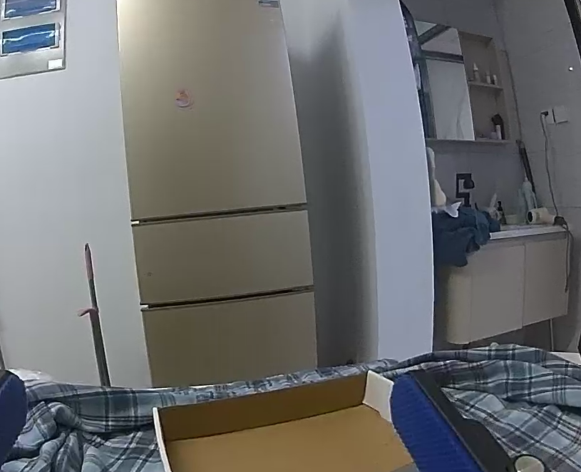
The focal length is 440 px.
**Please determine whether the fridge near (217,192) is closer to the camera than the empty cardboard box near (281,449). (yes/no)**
no

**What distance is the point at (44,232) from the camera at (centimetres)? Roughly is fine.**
156 cm

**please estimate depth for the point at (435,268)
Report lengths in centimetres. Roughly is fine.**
163 cm

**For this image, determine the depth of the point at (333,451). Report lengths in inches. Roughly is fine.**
15 in

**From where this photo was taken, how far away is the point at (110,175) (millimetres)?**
1626 mm

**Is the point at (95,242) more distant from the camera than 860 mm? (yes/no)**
yes

